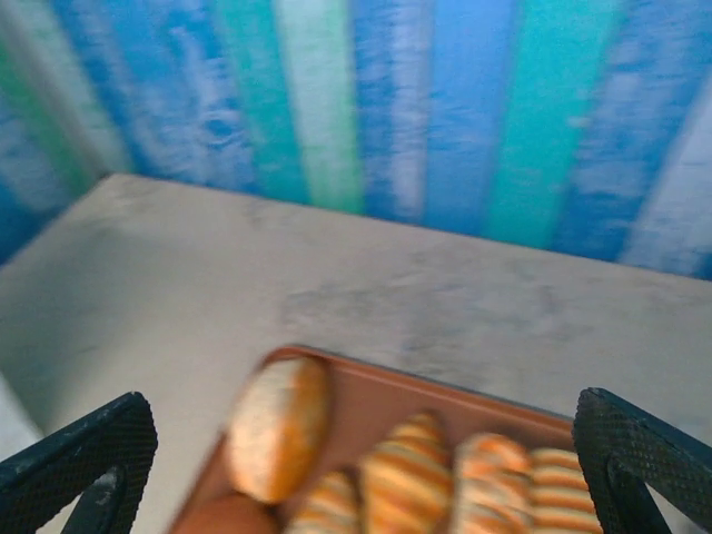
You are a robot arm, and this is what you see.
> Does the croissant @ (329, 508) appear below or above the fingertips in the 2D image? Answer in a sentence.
In the 2D image, the croissant @ (329, 508) is below the fingertips.
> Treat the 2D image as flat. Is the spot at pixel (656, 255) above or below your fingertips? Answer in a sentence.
The spot at pixel (656, 255) appears above the fingertips in the 2D image.
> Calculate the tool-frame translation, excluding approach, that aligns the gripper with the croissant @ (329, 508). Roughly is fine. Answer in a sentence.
To line the gripper up with the croissant @ (329, 508) in its own frame, it should move 3 cm to the left and 29 cm down.
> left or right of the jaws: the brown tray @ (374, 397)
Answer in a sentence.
Compared with the jaws, the brown tray @ (374, 397) is off to the right.
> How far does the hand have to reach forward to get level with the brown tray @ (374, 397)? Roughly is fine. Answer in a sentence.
The forward offset of the brown tray @ (374, 397) from the gripper's fingertips along the tool axis is 28 cm.
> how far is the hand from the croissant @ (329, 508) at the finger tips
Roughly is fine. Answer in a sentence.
Measured from the fingertips, the croissant @ (329, 508) is 33 cm away.
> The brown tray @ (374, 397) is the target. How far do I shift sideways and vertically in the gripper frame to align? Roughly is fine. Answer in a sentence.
The alignment correction needed for the brown tray @ (374, 397) in gripper coordinates is 1 cm to the right and 28 cm down.
